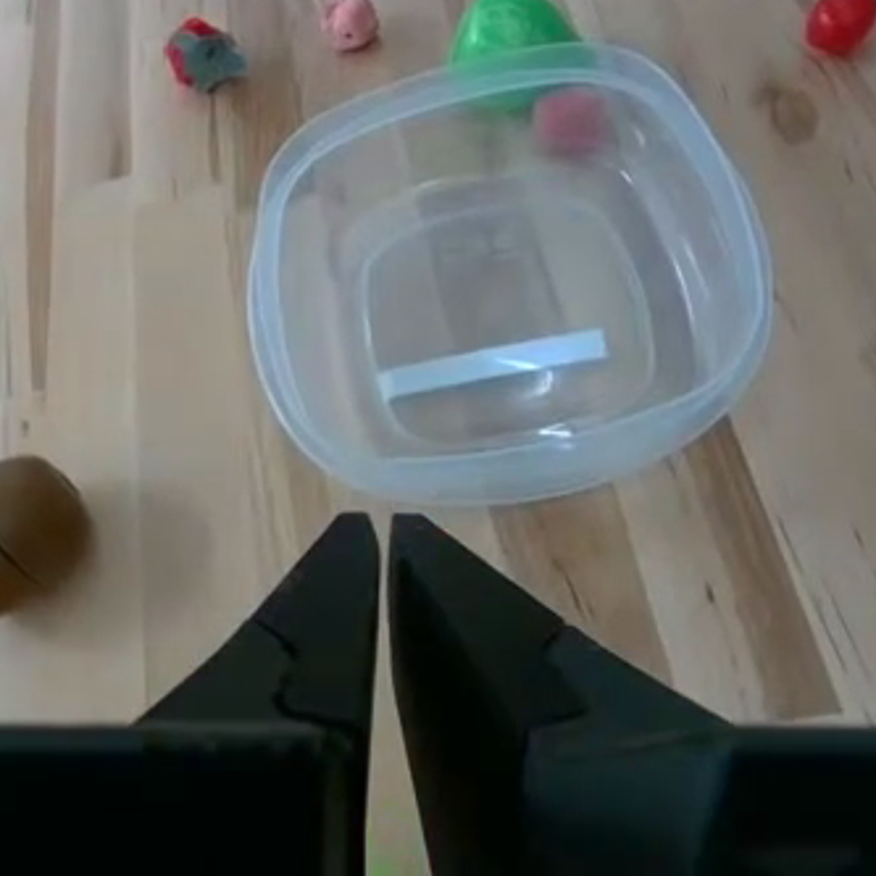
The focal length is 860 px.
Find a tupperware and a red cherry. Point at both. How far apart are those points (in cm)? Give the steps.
Tupperware: pixel (511, 293), depth ≈ 34.4 cm
Red cherry: pixel (845, 9), depth ≈ 34.2 cm
Offset across the image ≈ 17.9 cm
Depth offset = 34.4 − 34.2 = 0.2 cm
Distance = √(offset across the image² + depth offset²) = √(17.9² + 0.2²) = 17.9 cm
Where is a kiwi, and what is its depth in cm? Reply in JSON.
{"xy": [3, 532], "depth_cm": 29.9}
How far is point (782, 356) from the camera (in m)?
0.305
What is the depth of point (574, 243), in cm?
34.7
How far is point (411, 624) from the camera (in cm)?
8.7
